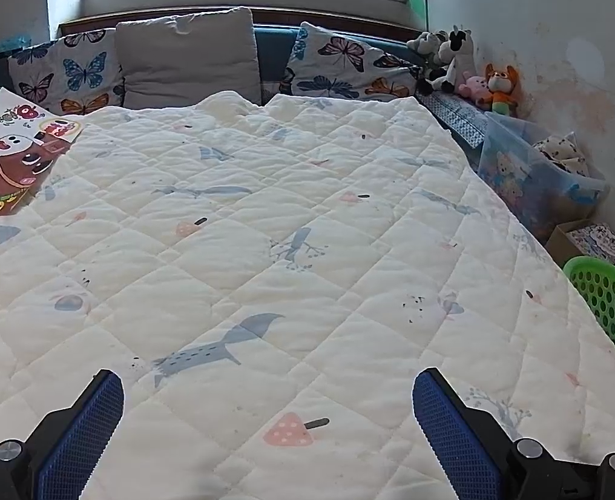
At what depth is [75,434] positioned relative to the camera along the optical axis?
0.069 metres

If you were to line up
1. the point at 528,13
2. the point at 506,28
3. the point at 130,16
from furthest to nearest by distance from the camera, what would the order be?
the point at 130,16
the point at 506,28
the point at 528,13

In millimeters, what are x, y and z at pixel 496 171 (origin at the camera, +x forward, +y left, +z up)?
(1139, -646, 269)

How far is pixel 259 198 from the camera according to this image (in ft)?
1.263

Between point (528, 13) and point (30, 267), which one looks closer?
point (30, 267)

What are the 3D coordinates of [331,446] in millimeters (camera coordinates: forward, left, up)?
(194, -16, -113)

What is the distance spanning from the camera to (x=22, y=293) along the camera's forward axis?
24.3cm

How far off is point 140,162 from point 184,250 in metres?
0.190

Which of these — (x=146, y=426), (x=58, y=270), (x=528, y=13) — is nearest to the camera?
(x=146, y=426)

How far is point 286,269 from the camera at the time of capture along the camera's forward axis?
0.305 metres

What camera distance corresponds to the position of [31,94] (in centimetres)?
122.3

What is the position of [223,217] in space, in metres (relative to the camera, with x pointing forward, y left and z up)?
(0.352, 0.080, 0.032)

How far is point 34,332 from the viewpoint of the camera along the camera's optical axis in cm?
21.8

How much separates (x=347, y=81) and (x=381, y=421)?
1.559 metres

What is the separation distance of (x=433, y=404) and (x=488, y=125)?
128.1 centimetres

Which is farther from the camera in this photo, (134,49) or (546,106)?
(134,49)

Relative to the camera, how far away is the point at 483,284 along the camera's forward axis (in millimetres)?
327

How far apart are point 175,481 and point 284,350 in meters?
0.113

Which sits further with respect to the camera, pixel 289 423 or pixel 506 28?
pixel 506 28

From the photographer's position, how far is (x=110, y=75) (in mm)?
1328

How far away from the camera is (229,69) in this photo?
4.671 feet

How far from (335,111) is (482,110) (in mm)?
1104
